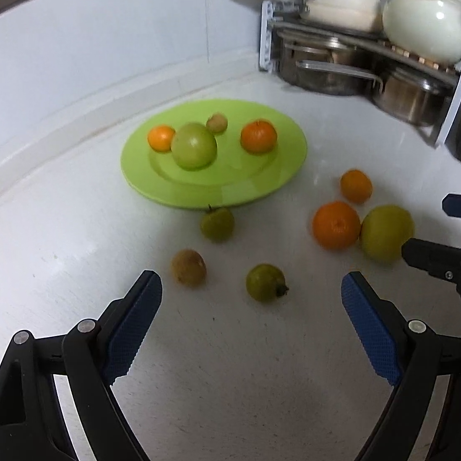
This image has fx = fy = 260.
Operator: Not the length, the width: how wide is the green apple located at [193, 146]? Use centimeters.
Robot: Around 4.8 cm across.
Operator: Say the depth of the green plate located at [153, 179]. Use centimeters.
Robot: About 25.7 cm.
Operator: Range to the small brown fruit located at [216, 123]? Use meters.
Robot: Somewhere near 0.316 m.
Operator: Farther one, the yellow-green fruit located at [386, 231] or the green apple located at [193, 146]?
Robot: The farther one is the green apple.
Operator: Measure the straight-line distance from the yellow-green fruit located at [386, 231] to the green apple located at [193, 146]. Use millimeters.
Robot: The distance is about 197 mm.
